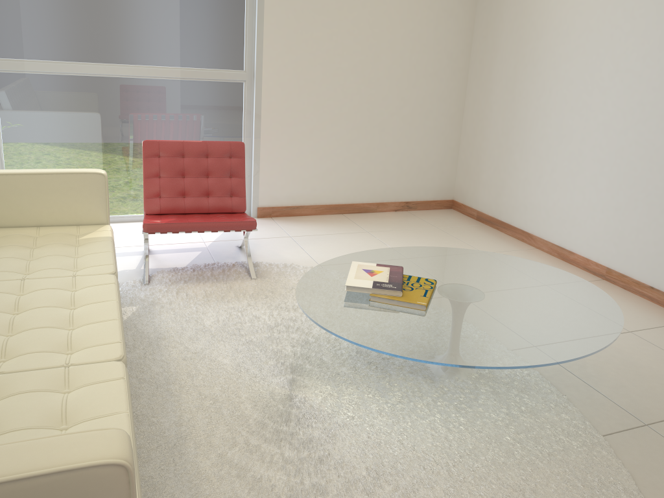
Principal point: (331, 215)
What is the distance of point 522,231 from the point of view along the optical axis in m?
4.94

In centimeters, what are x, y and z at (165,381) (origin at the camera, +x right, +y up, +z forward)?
(-73, -73, 253)

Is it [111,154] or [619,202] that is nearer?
[619,202]

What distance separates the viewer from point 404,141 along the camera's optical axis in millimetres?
5506

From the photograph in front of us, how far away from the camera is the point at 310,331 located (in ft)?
10.1

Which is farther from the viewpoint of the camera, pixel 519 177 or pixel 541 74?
pixel 519 177

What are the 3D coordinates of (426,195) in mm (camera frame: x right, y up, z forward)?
(955, 197, 5770)

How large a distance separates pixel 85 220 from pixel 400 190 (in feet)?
10.5

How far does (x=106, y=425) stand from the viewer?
155cm

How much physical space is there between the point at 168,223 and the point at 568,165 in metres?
3.01

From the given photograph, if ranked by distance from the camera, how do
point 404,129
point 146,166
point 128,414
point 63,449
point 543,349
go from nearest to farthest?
point 63,449 → point 128,414 → point 543,349 → point 146,166 → point 404,129

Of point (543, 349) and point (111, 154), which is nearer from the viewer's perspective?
point (543, 349)

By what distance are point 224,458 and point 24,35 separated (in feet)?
11.6

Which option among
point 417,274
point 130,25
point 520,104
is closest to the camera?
point 417,274

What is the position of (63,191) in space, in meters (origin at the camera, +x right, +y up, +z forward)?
(-1.47, 0.13, 3.14)

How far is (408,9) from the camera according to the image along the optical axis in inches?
203

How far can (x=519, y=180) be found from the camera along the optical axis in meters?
4.96

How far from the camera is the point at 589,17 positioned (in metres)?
4.18

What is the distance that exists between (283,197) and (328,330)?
3.04 m

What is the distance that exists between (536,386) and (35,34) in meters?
4.07

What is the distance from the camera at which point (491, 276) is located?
9.61ft

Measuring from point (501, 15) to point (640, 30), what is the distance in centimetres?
150

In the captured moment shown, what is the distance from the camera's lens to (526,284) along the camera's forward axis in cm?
285
